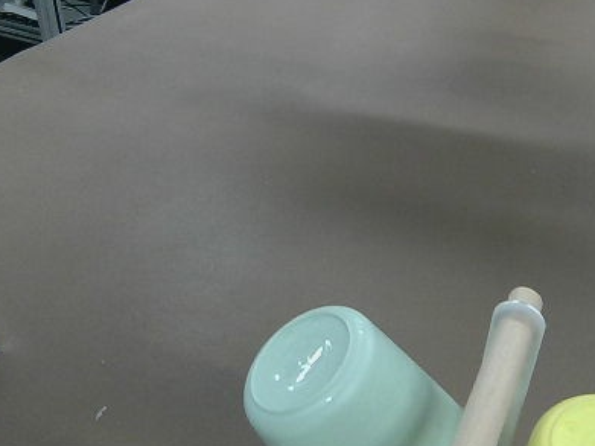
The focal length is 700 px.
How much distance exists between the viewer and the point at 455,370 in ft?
1.529

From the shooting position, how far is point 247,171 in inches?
25.93

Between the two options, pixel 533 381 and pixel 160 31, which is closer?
pixel 533 381

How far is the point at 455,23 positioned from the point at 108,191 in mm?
567

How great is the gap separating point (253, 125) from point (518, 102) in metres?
0.301

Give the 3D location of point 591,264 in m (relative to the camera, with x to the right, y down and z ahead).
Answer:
(0.237, 0.034, 0.551)

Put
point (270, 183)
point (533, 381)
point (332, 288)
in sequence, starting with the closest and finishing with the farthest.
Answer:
point (533, 381) < point (332, 288) < point (270, 183)

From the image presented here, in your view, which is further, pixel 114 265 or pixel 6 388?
pixel 114 265

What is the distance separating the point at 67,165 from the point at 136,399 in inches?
11.38

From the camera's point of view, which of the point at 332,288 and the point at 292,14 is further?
the point at 292,14

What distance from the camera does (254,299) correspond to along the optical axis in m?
0.524

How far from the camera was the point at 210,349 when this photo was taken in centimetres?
48.7

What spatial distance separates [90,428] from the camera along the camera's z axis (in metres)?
0.439

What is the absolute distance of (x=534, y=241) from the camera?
1.885 ft

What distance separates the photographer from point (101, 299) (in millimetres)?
526

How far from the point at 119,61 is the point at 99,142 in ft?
0.604

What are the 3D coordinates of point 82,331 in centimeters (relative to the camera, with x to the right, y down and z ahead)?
(-14.5, 7.3, 50.2)

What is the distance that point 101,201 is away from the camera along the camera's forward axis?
0.622 m

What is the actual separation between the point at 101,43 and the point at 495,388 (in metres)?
0.773

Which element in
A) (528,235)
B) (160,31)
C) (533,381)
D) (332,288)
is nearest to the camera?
(533,381)

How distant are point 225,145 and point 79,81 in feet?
0.715

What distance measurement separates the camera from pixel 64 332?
0.501m

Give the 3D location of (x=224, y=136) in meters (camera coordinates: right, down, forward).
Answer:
(-0.072, -0.087, 0.709)
